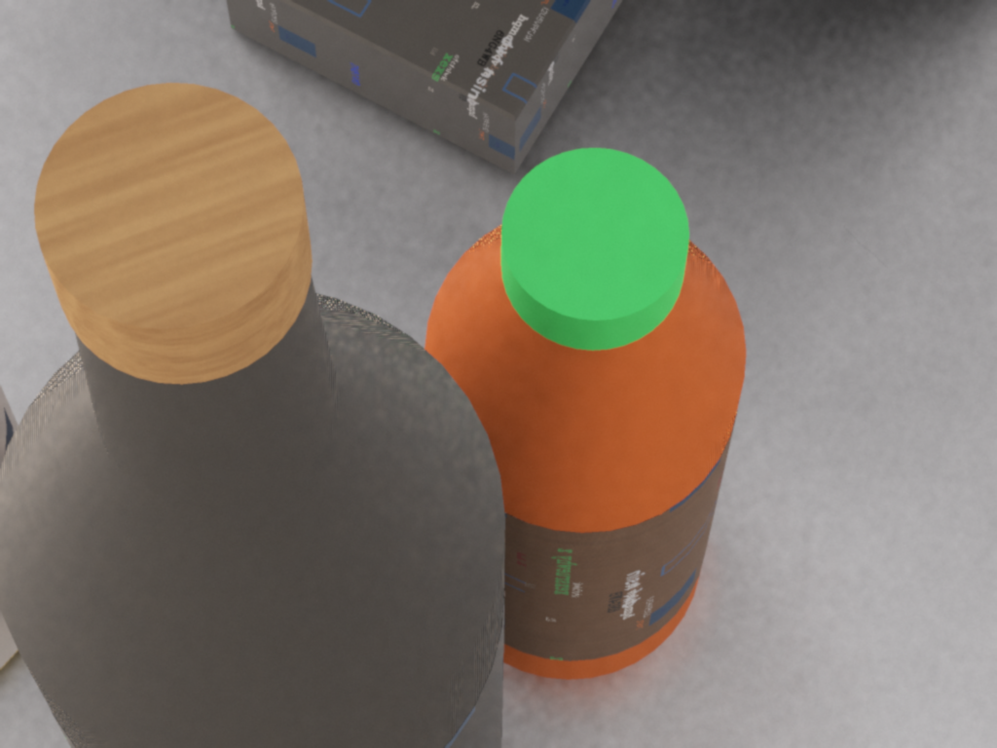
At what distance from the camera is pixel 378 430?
15.75 inches

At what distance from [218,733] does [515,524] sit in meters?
0.124

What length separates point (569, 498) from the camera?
1.675ft

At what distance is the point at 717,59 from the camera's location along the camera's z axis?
67.2 centimetres

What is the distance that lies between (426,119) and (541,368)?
0.179 m

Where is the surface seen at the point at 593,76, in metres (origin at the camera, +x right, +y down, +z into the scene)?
(0.021, -0.067, 0.671)

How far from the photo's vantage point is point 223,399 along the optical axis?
0.349 m

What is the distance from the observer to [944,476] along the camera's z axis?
0.637m

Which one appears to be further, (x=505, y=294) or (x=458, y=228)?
(x=458, y=228)

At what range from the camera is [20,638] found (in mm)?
428

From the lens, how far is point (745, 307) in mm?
651

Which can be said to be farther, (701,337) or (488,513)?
(701,337)

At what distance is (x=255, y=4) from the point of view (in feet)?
2.148

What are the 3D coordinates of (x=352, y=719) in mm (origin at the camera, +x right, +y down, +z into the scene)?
(-21, 49, 420)

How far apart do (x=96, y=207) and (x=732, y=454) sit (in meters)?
0.325

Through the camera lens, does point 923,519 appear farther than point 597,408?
Yes

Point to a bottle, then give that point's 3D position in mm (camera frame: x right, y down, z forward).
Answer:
[239, 467], at (-32, 12, 369)

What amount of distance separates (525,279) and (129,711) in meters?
0.099
